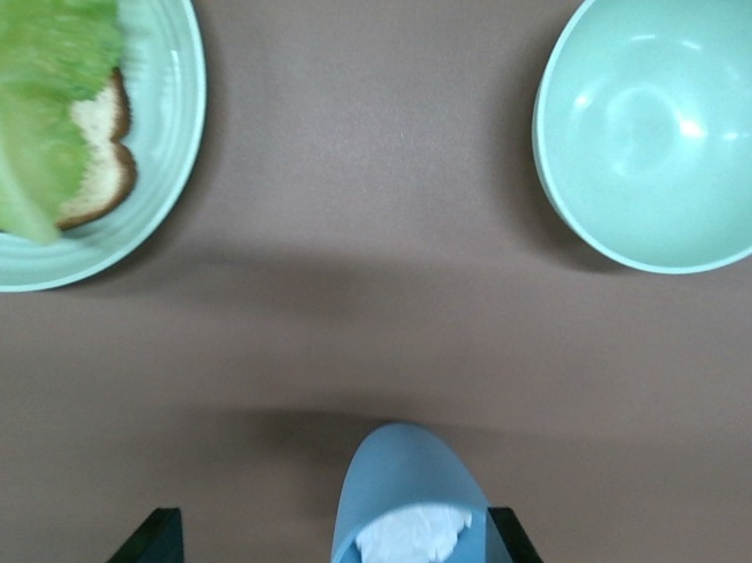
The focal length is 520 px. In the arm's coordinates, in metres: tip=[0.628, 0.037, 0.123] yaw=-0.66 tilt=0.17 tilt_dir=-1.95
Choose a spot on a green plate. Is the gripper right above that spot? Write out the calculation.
Green plate: pixel (165, 53)
Where the gripper would land: (339, 377)
Gap right in the image ≈ -0.077 m
Gap up in the image ≈ 0.167 m
Image right, in the arm's axes = (cos(yaw), sin(yaw)) = (cos(-0.66), sin(-0.66)) = (0.790, -0.613)
Image up, in the arm's axes = (-sin(yaw), cos(yaw)) = (0.613, 0.790)
Move = gap right · image right + gap up · image up = -0.077 · (0.790, -0.613) + 0.167 · (0.613, 0.790) = (0.042, 0.179) m
New position = tip + move = (0.628, 0.037) + (0.042, 0.179) = (0.670, 0.216) m
Length of the move = √(0.042² + 0.179²) = 0.184 m
Lined up (within 0.02 m)? 0.184 ≥ 0.02, so no
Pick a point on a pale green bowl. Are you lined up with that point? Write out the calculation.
Pale green bowl: pixel (660, 126)
Where the gripper would land: (339, 377)
Gap right in the image ≈ 0.166 m
Gap up in the image ≈ 0.132 m
Image right, in the arm's axes = (cos(yaw), sin(yaw)) = (cos(-0.66), sin(-0.66)) = (0.790, -0.613)
Image up, in the arm's axes = (-sin(yaw), cos(yaw)) = (0.613, 0.790)
Move = gap right · image right + gap up · image up = 0.166 · (0.790, -0.613) + 0.132 · (0.613, 0.790) = (0.212, 0.003) m
New position = tip + move = (0.628, 0.037) + (0.212, 0.003) = (0.840, 0.040) m
Length of the move = √(0.212² + 0.003²) = 0.212 m
Lined up (within 0.02 m)? 0.212 ≥ 0.02, so no
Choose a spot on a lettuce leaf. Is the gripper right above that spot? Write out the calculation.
Lettuce leaf: pixel (16, 59)
Where the gripper would land: (339, 377)
Gap right in the image ≈ -0.133 m
Gap up in the image ≈ 0.159 m
Image right, in the arm's axes = (cos(yaw), sin(yaw)) = (cos(-0.66), sin(-0.66)) = (0.790, -0.613)
Image up, in the arm's axes = (-sin(yaw), cos(yaw)) = (0.613, 0.790)
Move = gap right · image right + gap up · image up = -0.133 · (0.790, -0.613) + 0.159 · (0.613, 0.790) = (-0.008, 0.207) m
New position = tip + move = (0.628, 0.037) + (-0.008, 0.207) = (0.620, 0.244) m
Length of the move = √((-0.008)² + 0.207²) = 0.207 m
Lined up (within 0.02 m)? 0.207 ≥ 0.02, so no
